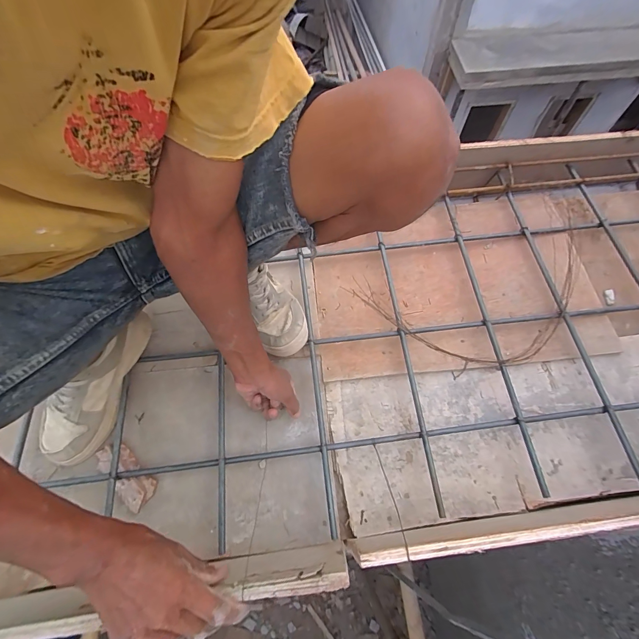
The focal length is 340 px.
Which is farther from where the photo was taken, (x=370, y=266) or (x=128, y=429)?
(x=370, y=266)

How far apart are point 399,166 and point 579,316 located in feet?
1.985

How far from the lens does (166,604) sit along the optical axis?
297 millimetres

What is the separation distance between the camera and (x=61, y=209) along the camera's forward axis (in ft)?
0.842

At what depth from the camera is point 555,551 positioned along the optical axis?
5.115 feet

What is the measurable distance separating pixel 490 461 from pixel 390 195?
50.2cm

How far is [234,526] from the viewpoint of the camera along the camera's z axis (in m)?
0.521

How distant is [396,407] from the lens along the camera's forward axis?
596mm

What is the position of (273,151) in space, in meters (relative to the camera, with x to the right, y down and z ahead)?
(-0.042, -0.152, 0.304)

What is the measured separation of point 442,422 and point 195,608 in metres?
0.437

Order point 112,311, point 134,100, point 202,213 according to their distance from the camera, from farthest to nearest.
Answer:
point 112,311 > point 202,213 > point 134,100

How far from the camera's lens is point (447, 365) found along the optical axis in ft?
2.034

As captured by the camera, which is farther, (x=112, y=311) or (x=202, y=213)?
(x=112, y=311)

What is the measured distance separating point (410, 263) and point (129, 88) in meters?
0.580

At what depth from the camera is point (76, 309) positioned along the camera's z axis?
388mm

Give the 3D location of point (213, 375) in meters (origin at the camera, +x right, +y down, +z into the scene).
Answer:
(-0.192, 0.101, 0.609)

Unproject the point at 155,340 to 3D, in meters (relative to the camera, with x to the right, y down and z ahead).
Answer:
(-0.316, 0.041, 0.649)

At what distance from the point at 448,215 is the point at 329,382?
43.4 cm

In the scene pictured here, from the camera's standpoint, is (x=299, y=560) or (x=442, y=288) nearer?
(x=299, y=560)

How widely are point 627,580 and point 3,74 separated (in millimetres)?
1972

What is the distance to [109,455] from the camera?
0.543m

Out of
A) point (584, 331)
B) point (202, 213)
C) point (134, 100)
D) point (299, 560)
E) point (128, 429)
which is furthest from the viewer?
point (584, 331)

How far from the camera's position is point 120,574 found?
11.75 inches
